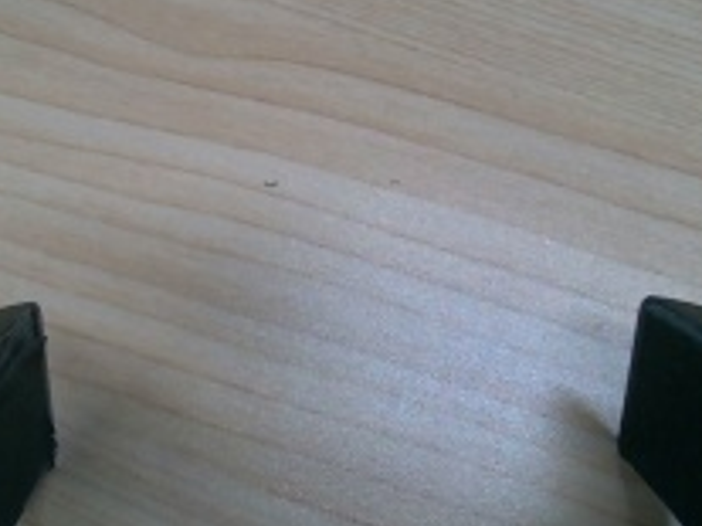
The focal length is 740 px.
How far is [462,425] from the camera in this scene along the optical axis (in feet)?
0.347

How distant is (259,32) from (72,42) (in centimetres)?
3.6

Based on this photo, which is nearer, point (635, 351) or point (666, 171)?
point (635, 351)

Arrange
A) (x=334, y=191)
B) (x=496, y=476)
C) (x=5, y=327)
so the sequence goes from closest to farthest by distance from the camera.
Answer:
(x=5, y=327), (x=496, y=476), (x=334, y=191)

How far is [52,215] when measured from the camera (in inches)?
4.64

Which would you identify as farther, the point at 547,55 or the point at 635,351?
the point at 547,55

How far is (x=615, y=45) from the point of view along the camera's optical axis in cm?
14.7

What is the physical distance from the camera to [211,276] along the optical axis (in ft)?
0.376

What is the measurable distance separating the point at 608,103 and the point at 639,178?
0.017 meters

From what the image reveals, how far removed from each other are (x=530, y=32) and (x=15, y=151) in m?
0.099

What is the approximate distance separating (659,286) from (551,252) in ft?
0.056

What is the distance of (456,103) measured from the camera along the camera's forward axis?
0.448ft

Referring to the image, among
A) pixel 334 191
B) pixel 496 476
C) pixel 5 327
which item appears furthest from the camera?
pixel 334 191

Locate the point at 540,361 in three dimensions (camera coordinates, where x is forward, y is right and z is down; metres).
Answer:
(0.112, 0.028, 0.015)

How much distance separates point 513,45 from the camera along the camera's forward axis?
0.145m

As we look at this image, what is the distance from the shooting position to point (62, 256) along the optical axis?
0.114m

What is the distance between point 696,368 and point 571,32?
8.8 centimetres

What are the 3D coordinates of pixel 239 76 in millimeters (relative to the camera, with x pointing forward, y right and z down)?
(136, -21, -34)

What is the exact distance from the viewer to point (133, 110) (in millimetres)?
130

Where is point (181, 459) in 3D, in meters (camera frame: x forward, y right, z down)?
(0.100, -0.024, 0.027)

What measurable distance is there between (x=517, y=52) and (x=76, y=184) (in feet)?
0.279

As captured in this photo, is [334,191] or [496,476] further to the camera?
[334,191]

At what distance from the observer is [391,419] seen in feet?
0.346
